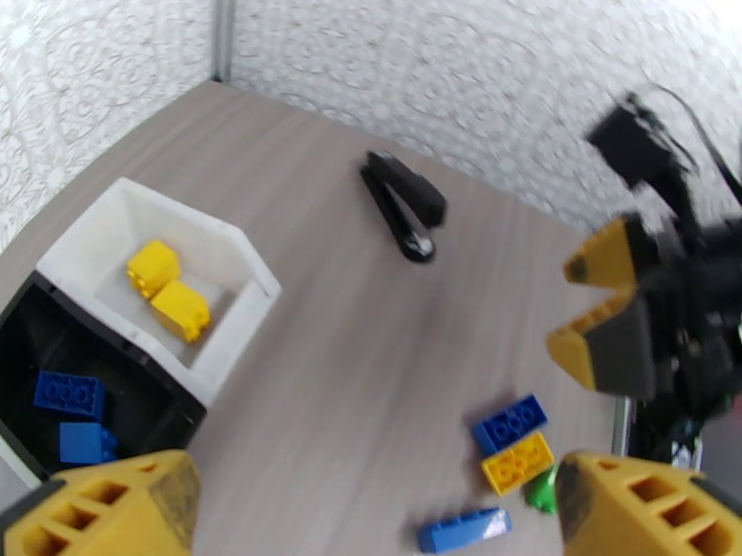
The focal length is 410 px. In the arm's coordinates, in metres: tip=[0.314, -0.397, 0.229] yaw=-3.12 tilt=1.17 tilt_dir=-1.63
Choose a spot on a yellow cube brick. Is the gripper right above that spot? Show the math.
Yellow cube brick: at (182, 311)
Going straight down, the gripper lands at: (315, 534)
Error right in the picture ≈ -0.119 m
Error up in the picture ≈ 0.155 m
Picture right, in the arm's axes = (cos(yaw), sin(yaw)) = (cos(-3.12), sin(-3.12)) = (-1.000, -0.022)
Picture up, in the arm's axes = (-sin(yaw), cos(yaw)) = (0.022, -1.000)
Move = error right * picture right + error up * picture up = -0.119 * (-1.000, -0.022) + 0.155 * (0.022, -1.000) = (0.122, -0.152) m
Target = tip + move = (0.314, -0.397) + (0.122, -0.152) = (0.436, -0.549) m
Length of the move = sqrt(0.122^2 + (-0.152)^2) = 0.195 m
Lined up (within 0.02 m)? 0.195 >= 0.02, so no
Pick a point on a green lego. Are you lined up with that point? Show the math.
Green lego: at (541, 495)
Going straight down, the gripper lands at: (315, 534)
Error right in the picture ≈ 0.179 m
Error up in the picture ≈ 0.021 m
Picture right, in the arm's axes = (cos(yaw), sin(yaw)) = (cos(-3.12), sin(-3.12)) = (-1.000, -0.022)
Picture up, in the arm's axes = (-sin(yaw), cos(yaw)) = (0.022, -1.000)
Move = error right * picture right + error up * picture up = 0.179 * (-1.000, -0.022) + 0.021 * (0.022, -1.000) = (-0.179, -0.025) m
Target = tip + move = (0.314, -0.397) + (-0.179, -0.025) = (0.135, -0.422) m
Length of the move = sqrt((-0.179)^2 + (-0.025)^2) = 0.181 m
Lined up (within 0.02 m)? 0.181 >= 0.02, so no
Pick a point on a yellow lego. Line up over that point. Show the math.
Yellow lego: at (514, 467)
Going straight down, the gripper lands at: (315, 534)
Error right in the picture ≈ 0.156 m
Error up in the picture ≈ 0.050 m
Picture right, in the arm's axes = (cos(yaw), sin(yaw)) = (cos(-3.12), sin(-3.12)) = (-1.000, -0.022)
Picture up, in the arm's axes = (-sin(yaw), cos(yaw)) = (0.022, -1.000)
Move = error right * picture right + error up * picture up = 0.156 * (-1.000, -0.022) + 0.050 * (0.022, -1.000) = (-0.155, -0.053) m
Target = tip + move = (0.314, -0.397) + (-0.155, -0.053) = (0.159, -0.450) m
Length of the move = sqrt((-0.155)^2 + (-0.053)^2) = 0.164 m
Lined up already (within 0.02 m)? 0.164 >= 0.02, so no
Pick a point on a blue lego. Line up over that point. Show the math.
Blue lego: at (481, 525)
Going straight down, the gripper lands at: (315, 534)
Error right in the picture ≈ 0.116 m
Error up in the picture ≈ 0.002 m
Picture right, in the arm's axes = (cos(yaw), sin(yaw)) = (cos(-3.12), sin(-3.12)) = (-1.000, -0.022)
Picture up, in the arm's axes = (-sin(yaw), cos(yaw)) = (0.022, -1.000)
Move = error right * picture right + error up * picture up = 0.116 * (-1.000, -0.022) + 0.002 * (0.022, -1.000) = (-0.116, -0.005) m
Target = tip + move = (0.314, -0.397) + (-0.116, -0.005) = (0.198, -0.402) m
Length of the move = sqrt((-0.116)^2 + (-0.005)^2) = 0.116 m
Lined up already (within 0.02 m)? 0.116 >= 0.02, so no
